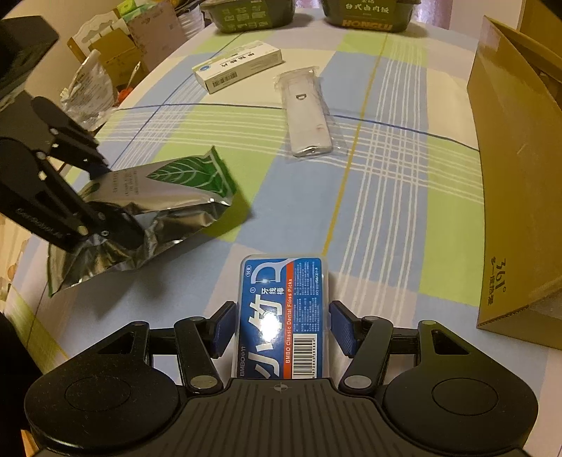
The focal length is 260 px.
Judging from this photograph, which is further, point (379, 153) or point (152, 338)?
point (379, 153)

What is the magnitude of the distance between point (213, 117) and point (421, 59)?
1.130 ft

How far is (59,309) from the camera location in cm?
21.0

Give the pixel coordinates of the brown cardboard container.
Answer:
(509, 176)

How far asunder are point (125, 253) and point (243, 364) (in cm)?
12.9

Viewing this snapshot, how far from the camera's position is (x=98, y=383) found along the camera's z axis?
0.05m

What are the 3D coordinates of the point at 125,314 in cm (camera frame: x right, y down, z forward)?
(-13.6, 6.2, 19.7)

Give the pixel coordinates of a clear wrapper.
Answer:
(308,116)

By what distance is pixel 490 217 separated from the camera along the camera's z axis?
171 mm

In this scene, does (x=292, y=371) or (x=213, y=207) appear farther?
(x=213, y=207)

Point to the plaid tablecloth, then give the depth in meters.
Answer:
(385, 211), 0.203 meters

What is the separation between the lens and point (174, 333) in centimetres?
8.6

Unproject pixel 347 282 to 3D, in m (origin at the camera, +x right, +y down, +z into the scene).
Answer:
(0.048, 0.027, 0.183)

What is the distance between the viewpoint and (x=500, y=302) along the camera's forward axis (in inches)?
4.89

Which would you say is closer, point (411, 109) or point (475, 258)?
point (475, 258)

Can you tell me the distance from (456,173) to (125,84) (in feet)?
4.21

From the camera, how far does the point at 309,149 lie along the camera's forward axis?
9.29 inches

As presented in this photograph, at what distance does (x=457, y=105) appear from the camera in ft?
0.82

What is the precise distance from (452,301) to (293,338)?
0.13m

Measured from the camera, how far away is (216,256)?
0.21 meters

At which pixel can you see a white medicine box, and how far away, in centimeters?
(239, 67), 30.5 centimeters
